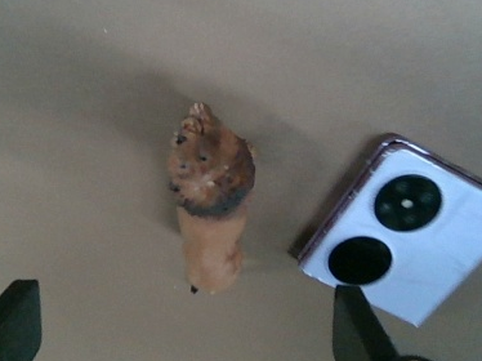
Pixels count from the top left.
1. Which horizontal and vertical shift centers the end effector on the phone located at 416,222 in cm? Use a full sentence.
To center the phone located at 416,222 on the tool axis, the gripper moves 10.3 centimetres right and 1.0 centimetres up.
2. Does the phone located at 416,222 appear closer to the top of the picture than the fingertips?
Yes.
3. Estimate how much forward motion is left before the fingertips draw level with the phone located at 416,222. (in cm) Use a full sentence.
Moving straight along its axis, the tool tip reaches the level of the phone located at 416,222 after 7.1 centimetres.
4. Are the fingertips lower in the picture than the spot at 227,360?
No.
